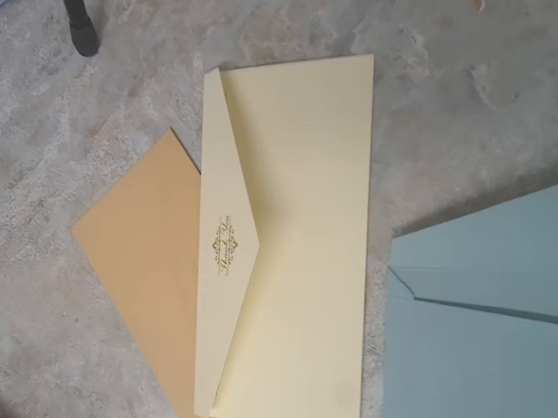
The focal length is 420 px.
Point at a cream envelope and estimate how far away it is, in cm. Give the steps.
Position in the image: (284, 199)
Endpoints: (199, 240), (365, 246)
Span in pixels = √((365 − 199)² + (246 − 240)²) = 166 px
Physical span ≈ 11.3 cm
Depth = focal length × physical span ÷ span in pixels = 420 × 11.3 ÷ 166 = 28.6 cm
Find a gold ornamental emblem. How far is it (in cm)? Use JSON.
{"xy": [225, 238], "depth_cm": 29.5}
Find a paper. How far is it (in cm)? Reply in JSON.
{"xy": [138, 230], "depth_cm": 32.2}
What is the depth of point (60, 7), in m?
0.342
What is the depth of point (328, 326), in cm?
27.2
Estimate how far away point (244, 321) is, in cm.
29.1
